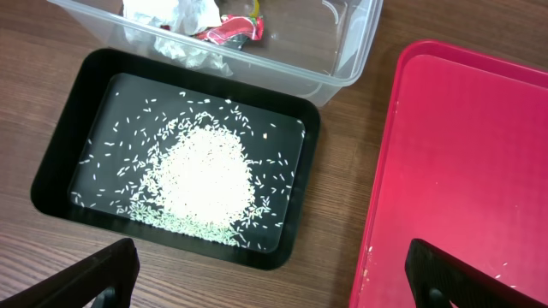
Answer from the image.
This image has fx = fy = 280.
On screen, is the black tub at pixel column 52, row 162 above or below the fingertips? Above.
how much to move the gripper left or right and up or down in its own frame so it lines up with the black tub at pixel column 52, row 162 Left by 24.0 centimetres, down by 6.7 centimetres.
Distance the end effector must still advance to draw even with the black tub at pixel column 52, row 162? 19.3 centimetres.
